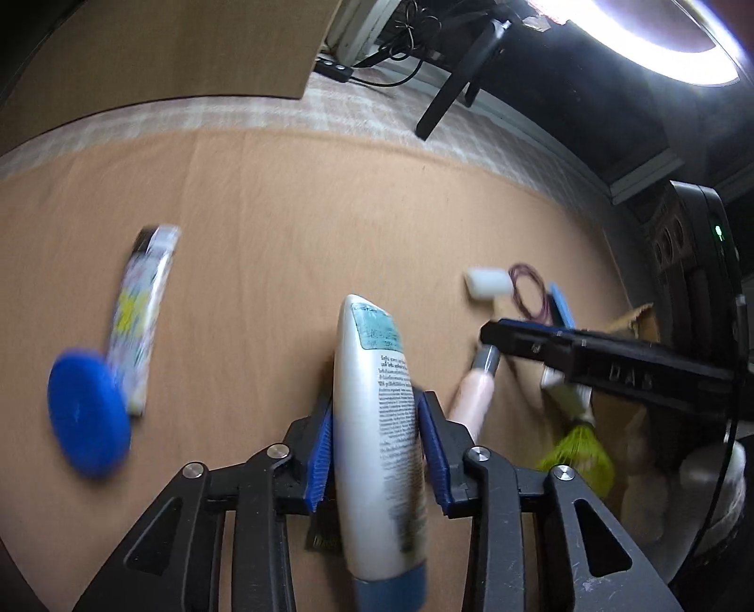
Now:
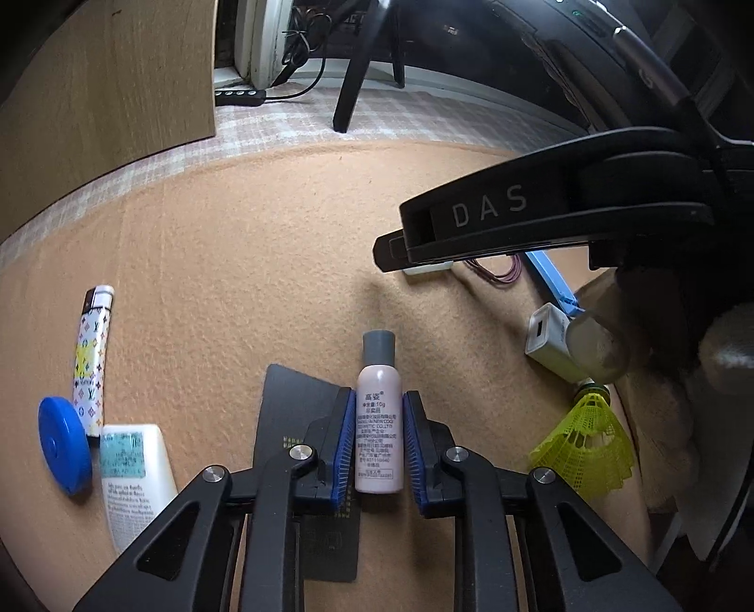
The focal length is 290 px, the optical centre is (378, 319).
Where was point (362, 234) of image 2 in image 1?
[440, 251]
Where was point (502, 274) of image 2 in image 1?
[535, 315]
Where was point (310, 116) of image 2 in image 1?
[394, 112]
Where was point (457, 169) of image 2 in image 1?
[513, 209]
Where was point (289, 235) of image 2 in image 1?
[379, 233]
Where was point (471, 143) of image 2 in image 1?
[522, 182]
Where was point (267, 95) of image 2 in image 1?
[353, 75]
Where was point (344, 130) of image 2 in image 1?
[425, 138]
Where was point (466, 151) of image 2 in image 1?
[519, 191]
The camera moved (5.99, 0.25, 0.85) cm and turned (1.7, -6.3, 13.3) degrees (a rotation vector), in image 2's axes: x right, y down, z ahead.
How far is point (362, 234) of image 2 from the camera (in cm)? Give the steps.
Match in image 1: (440, 251)
Lens distortion: small
With the camera's turn undone = (440, 251) rotated by (-1.7, 6.3, -13.3) degrees = (456, 242)
Parallax in x = 456 - 362 = 94 px
Pixels from centre = 456 - 378 = 78 px
Depth = (focal length * move right - pixels from centre * move ahead) / parallax = (290 * 5.99 - 78 * 0.85) / 94 = (1737.1 - 66.3) / 94 = 1670.8 / 94 = 17.8 cm
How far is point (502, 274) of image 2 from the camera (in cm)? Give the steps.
Match in image 1: (535, 315)
Lens distortion: too large to triangulate
Depth by eye ~ 19.0 cm
